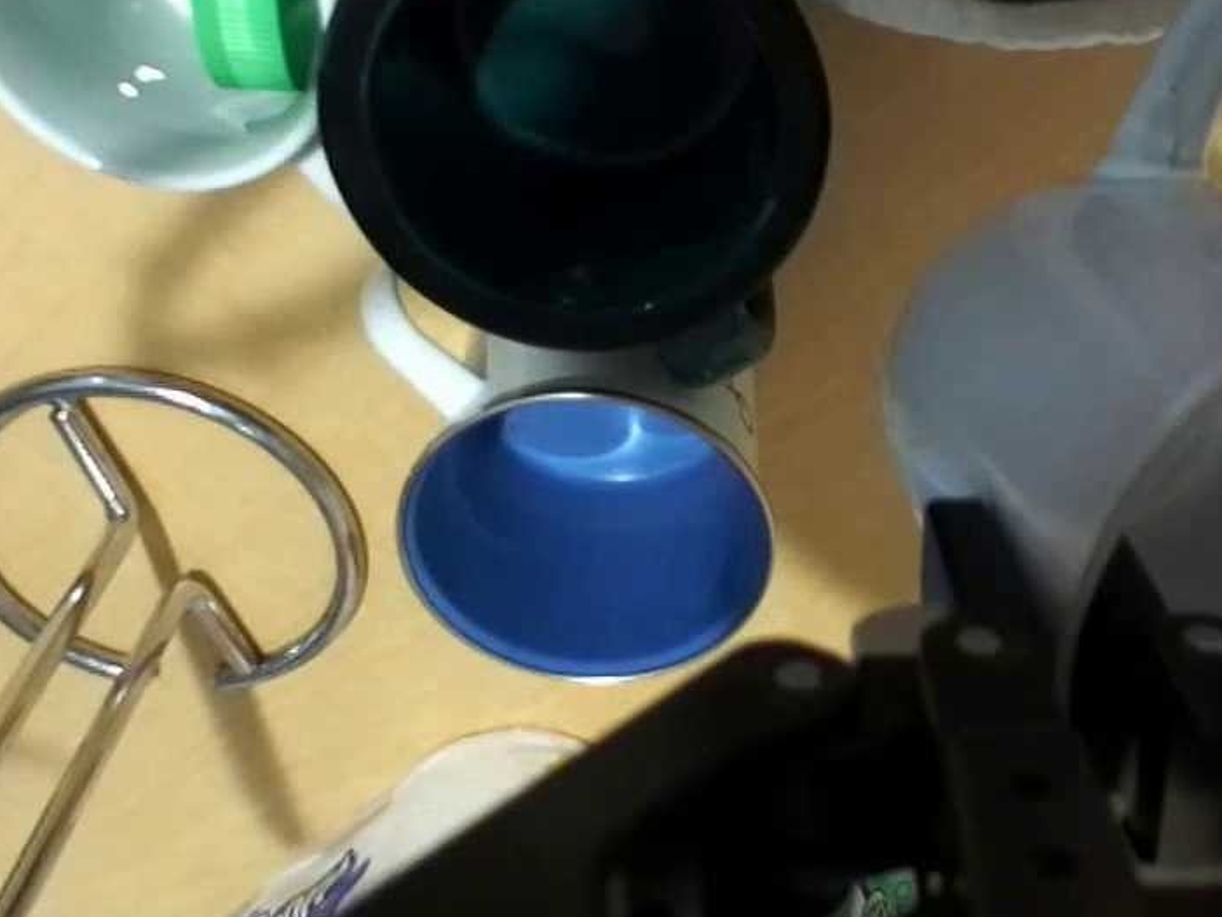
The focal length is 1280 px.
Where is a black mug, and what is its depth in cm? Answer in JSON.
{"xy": [572, 108], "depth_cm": 32.4}
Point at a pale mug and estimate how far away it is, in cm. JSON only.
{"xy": [77, 54], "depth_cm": 27.0}
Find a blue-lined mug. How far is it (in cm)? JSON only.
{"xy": [591, 543], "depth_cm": 39.1}
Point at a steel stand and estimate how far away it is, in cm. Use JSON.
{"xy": [46, 638], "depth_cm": 35.6}
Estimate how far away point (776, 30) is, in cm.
23.7
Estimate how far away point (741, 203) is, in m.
0.276
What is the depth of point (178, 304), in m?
0.376
